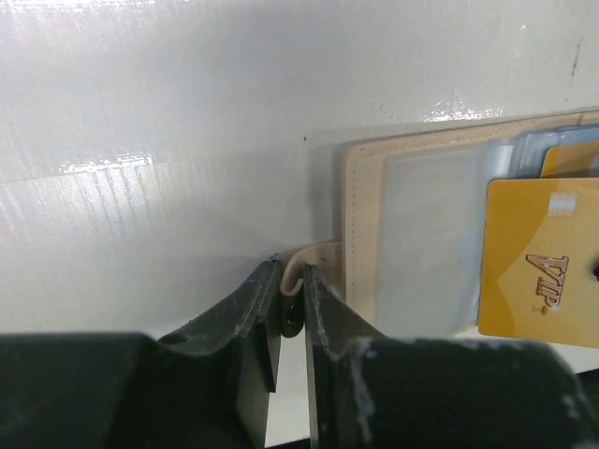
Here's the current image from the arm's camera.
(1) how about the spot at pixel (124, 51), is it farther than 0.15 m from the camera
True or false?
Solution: False.
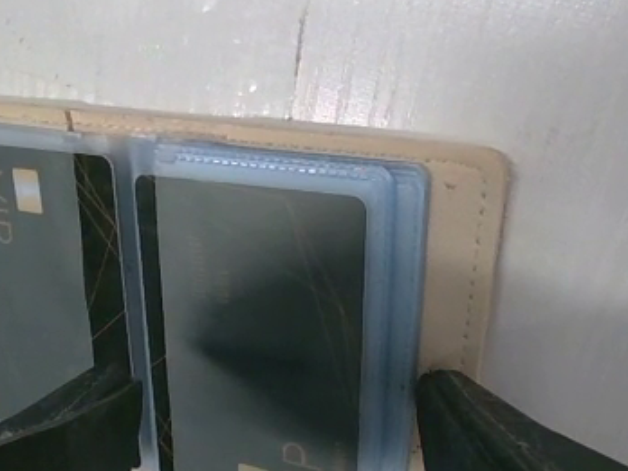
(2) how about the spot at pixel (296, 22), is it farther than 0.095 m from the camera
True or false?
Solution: True.
